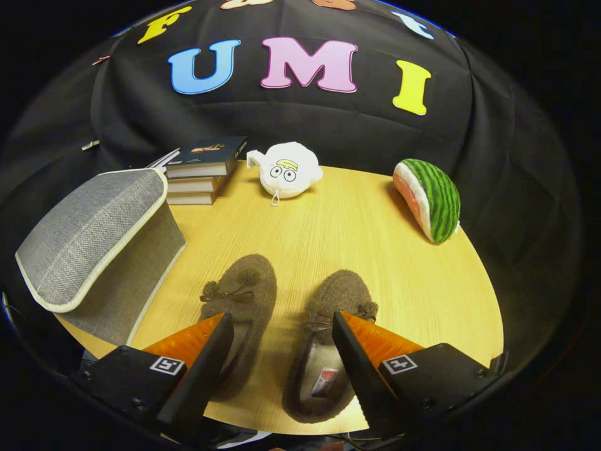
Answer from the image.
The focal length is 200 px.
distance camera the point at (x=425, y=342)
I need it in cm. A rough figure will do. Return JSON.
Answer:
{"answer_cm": 22}
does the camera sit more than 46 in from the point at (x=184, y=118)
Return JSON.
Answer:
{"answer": false}
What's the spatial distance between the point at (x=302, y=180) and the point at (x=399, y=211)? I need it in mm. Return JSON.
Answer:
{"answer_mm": 269}
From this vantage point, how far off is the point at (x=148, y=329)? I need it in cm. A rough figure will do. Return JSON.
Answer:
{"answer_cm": 21}
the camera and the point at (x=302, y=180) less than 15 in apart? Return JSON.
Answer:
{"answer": false}
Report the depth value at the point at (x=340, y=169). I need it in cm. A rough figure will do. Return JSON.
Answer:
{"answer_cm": 69}
